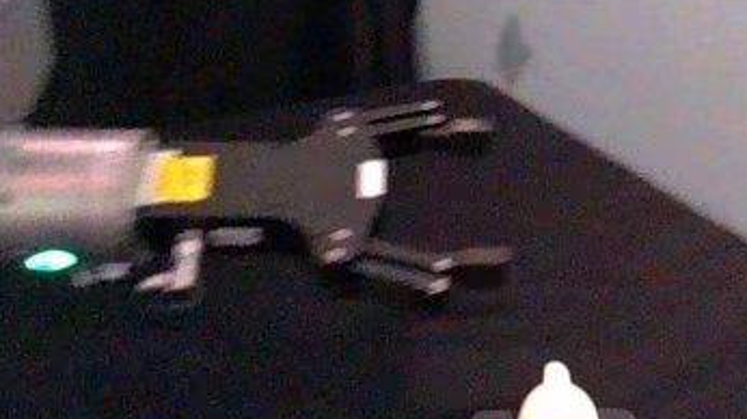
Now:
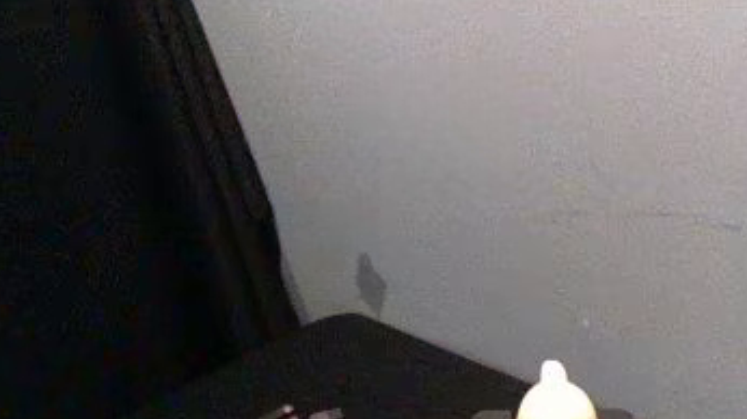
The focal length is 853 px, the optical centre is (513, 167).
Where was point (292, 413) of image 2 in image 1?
[434, 111]
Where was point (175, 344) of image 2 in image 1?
[291, 67]
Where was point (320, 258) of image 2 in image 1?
[462, 14]
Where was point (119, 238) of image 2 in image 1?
out of view
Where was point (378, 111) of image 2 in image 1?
out of view
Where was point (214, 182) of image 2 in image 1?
out of view
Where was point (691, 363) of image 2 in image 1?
out of view
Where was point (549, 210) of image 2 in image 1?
out of view
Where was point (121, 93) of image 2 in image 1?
out of view
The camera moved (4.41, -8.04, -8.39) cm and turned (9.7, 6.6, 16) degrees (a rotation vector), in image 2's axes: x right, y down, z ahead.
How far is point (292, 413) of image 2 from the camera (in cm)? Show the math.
Match in image 1: (434, 111)
Lens distortion: small
Without the rotation = (434, 111) rotated by (-9.7, -6.6, -16) degrees = (341, 293)
Shift in y = 293 - 413 = -120 px
Pixels from centre = 293 - 167 = 126 px
Depth = (focal length × move down - pixels from centre × move ahead) / shift = (853 × (-8.04) - 126 × (-8.39)) / (-120) = (-6858.12 - (-1057.14)) / (-120) = -5800.98 / (-120) = 48.3 cm
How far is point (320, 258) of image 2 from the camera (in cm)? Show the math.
Match in image 1: (462, 14)
Lens distortion: small
Without the rotation = (462, 14) rotated by (-9.7, -6.6, -16) degrees = (344, 191)
Shift in y = 191 - 258 = -67 px
Pixels from centre = 191 - 167 = 24 px
Depth = (focal length × move down - pixels from centre × move ahead) / shift = (853 × (-8.04) - 24 × (-8.39)) / (-67) = (-6858.12 - (-201.36)) / (-67) = -6656.76 / (-67) = 99.4 cm
